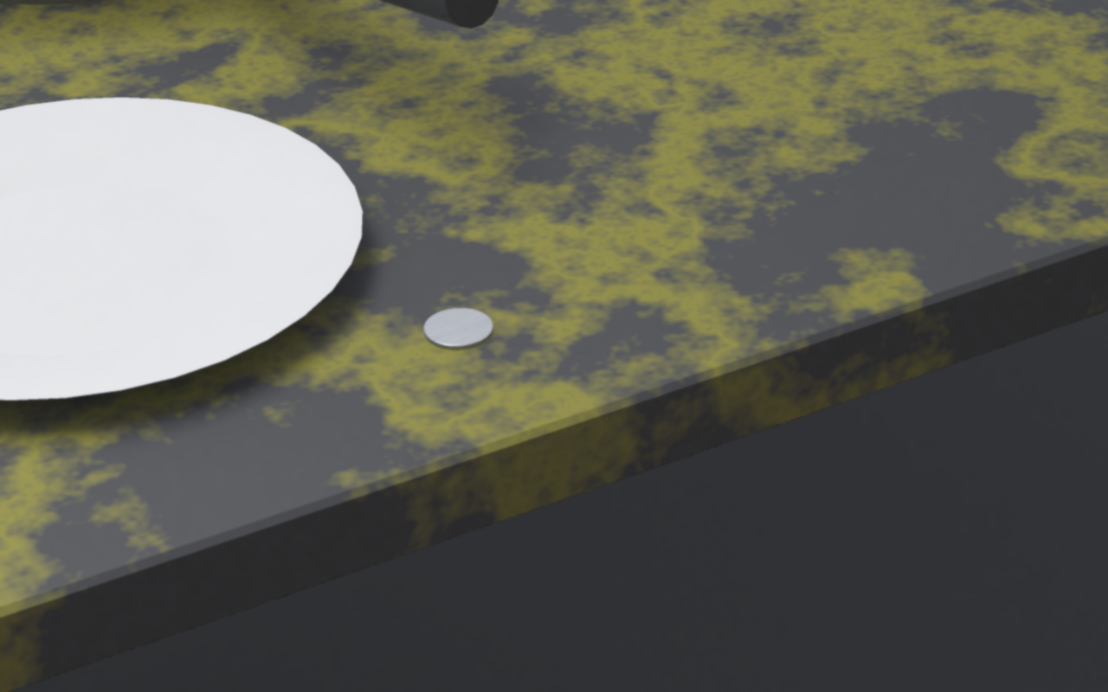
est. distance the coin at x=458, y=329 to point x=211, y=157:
13.2 centimeters
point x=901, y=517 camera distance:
233.8 centimeters
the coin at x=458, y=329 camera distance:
93.0 centimeters
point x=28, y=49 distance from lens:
110.5 centimeters
